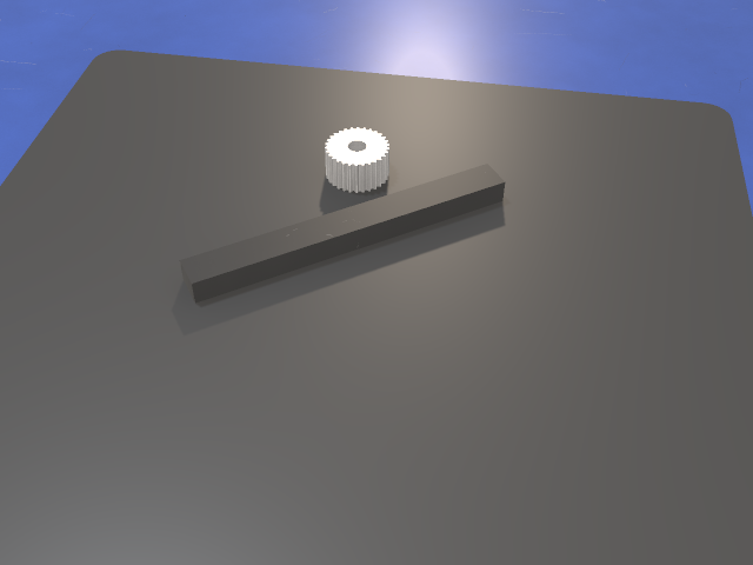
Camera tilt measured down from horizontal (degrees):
44
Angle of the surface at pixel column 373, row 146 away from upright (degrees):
90
